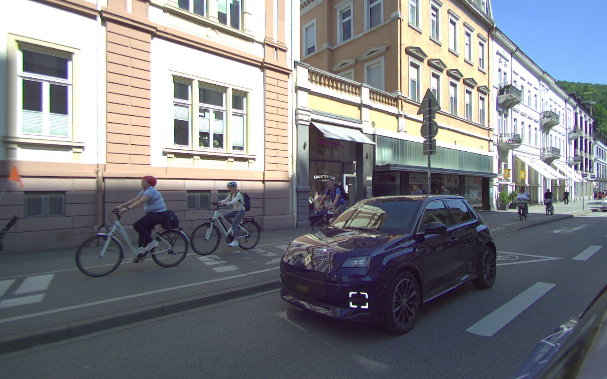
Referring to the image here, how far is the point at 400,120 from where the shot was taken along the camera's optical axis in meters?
17.1

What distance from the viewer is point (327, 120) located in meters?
13.5

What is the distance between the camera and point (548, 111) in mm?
35555

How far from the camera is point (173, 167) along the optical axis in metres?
9.42

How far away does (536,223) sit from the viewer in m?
15.4

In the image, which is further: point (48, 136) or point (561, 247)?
point (561, 247)

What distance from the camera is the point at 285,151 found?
12.1m

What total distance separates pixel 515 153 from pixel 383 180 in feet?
64.8

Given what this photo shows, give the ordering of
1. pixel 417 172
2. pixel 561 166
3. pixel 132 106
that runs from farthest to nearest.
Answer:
1. pixel 561 166
2. pixel 417 172
3. pixel 132 106

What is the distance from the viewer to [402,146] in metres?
17.1

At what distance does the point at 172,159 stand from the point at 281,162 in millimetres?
3999

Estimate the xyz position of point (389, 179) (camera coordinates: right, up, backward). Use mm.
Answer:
(4939, 317, -17236)

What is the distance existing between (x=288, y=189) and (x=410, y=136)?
8.79 meters

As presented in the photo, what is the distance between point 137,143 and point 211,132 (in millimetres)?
2399

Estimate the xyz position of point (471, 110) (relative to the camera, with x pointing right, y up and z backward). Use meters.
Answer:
(13.01, 5.48, -23.73)

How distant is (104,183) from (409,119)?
50.3 ft

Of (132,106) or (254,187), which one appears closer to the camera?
(132,106)

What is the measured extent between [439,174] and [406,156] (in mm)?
4861

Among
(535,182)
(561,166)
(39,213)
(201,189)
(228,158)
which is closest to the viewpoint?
(39,213)

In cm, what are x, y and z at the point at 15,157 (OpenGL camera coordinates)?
(-649, 63, -717)

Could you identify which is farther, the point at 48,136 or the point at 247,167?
the point at 247,167

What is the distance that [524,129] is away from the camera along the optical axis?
31.4 meters

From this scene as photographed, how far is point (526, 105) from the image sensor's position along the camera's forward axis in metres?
32.0
